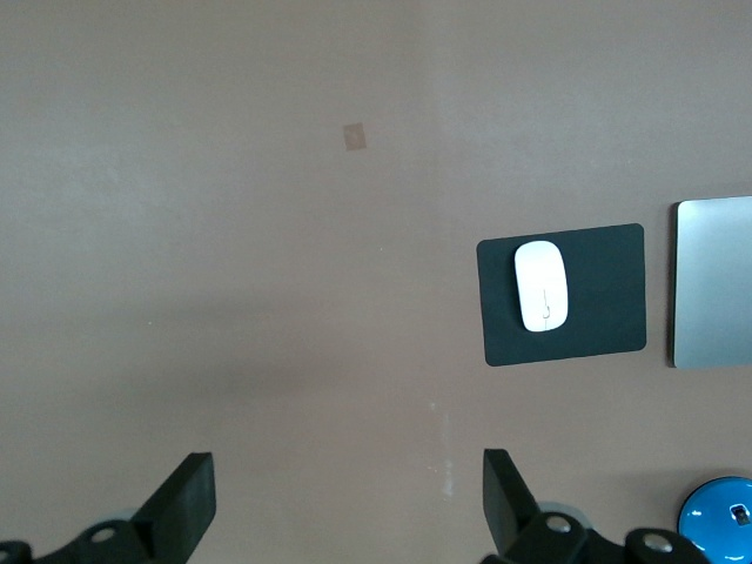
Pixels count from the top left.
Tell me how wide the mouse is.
5.8 cm
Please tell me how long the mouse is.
11.2 cm
